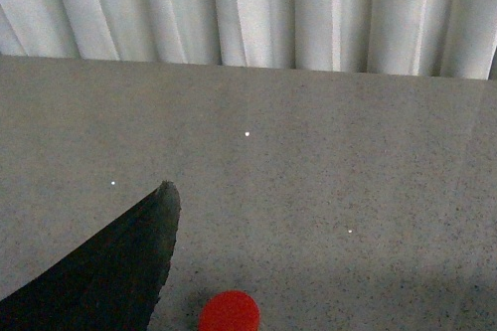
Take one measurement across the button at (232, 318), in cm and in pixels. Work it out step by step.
Physical size ≈ 3.8 cm
Edges: (199, 318), (259, 318)
Size in the image = 259 - 199 = 60 px
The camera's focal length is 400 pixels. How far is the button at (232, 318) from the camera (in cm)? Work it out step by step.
Distance from the camera = focal length × physical size / size in the image = 400 × 3.8 / 60 = 25.3 cm
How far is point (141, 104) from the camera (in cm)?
61.4
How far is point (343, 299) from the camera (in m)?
0.33
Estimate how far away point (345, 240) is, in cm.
38.6
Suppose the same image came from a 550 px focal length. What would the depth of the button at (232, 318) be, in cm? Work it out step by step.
Distance from the camera = focal length × physical size / size in the image = 550 × 3.8 / 60 = 34.8 cm
